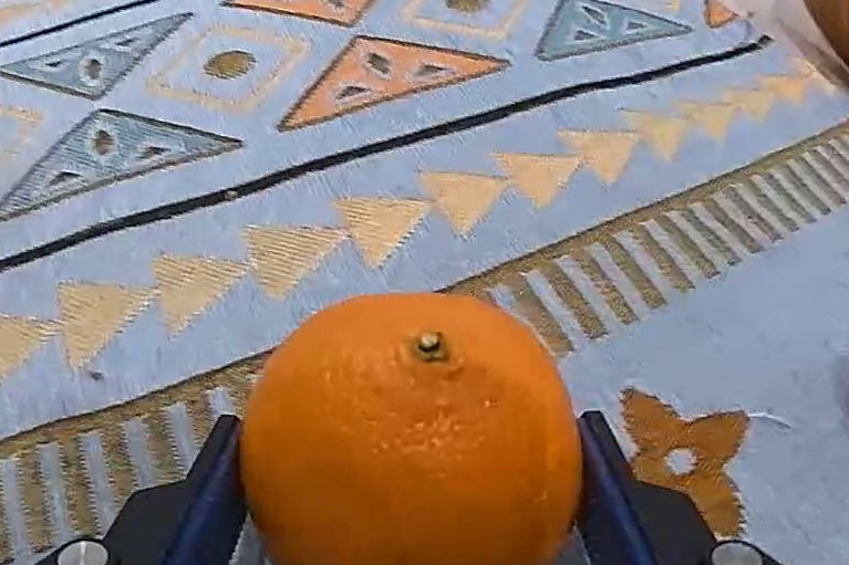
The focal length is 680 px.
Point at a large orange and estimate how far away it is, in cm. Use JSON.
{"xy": [407, 446], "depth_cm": 9.0}
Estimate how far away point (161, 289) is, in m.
0.166
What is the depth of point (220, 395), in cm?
14.6
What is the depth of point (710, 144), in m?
0.218
